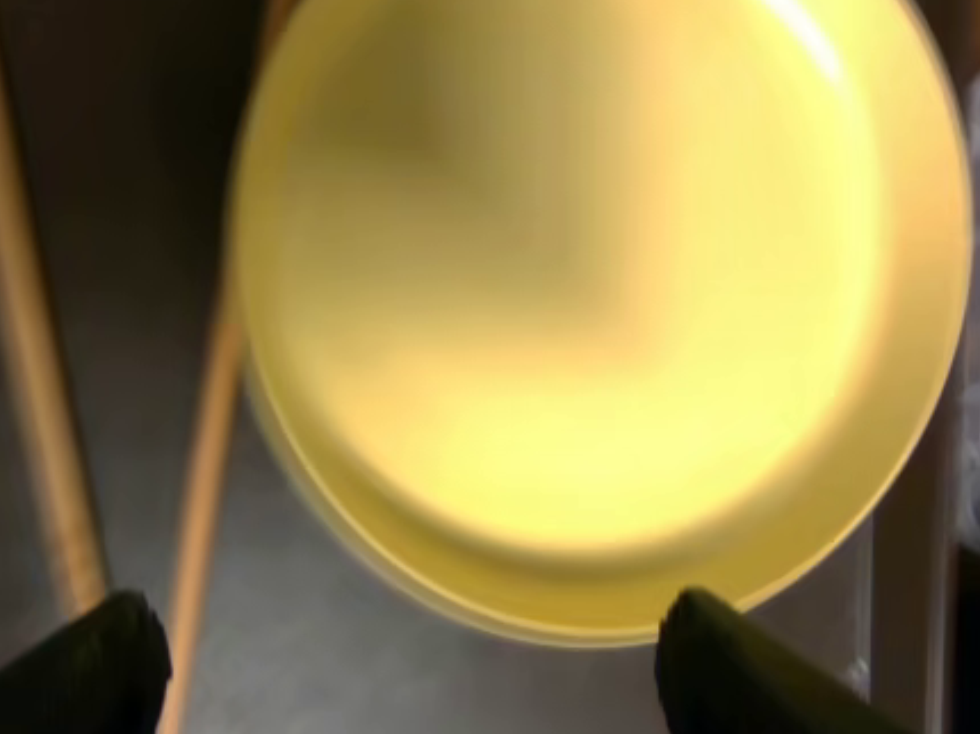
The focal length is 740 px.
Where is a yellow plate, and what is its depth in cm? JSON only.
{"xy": [602, 208], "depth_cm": 19.2}
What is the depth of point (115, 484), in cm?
17.2
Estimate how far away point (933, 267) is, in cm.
19.1
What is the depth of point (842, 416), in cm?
19.9
